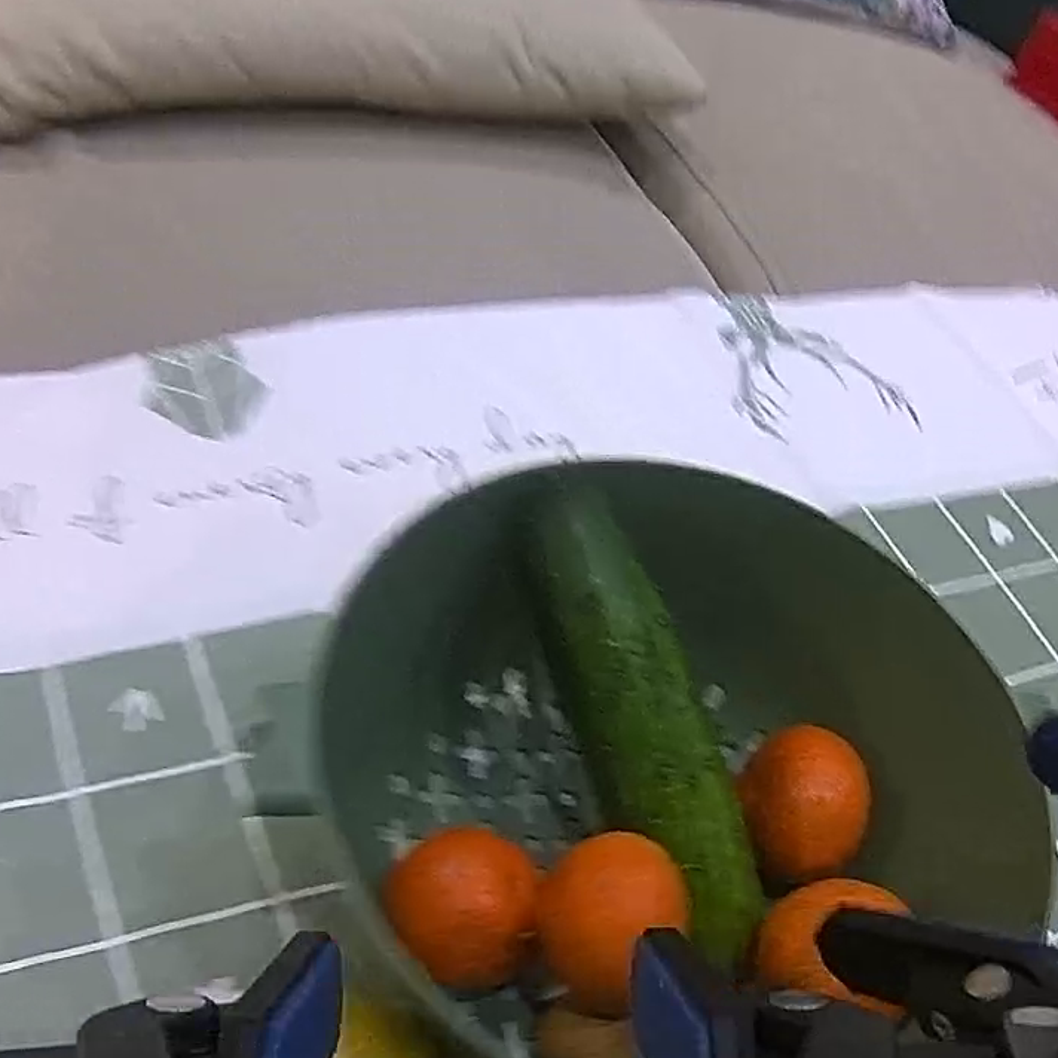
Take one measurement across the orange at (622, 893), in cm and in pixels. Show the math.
Actual size ≈ 4.2 cm
Endpoints: (561, 983), (657, 844)
Size in the image = √((657 − 561)² + (983 − 844)²) = 169 px
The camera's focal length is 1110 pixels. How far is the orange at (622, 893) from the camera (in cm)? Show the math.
Distance = focal length × actual size / size in the image = 1110 × 4.2 / 169 = 27.6 cm
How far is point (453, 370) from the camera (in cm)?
46.4
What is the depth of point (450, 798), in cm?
34.0
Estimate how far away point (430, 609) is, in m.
0.313
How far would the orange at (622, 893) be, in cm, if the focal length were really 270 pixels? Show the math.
Distance = focal length × actual size / size in the image = 270 × 4.2 / 169 = 6.7 cm
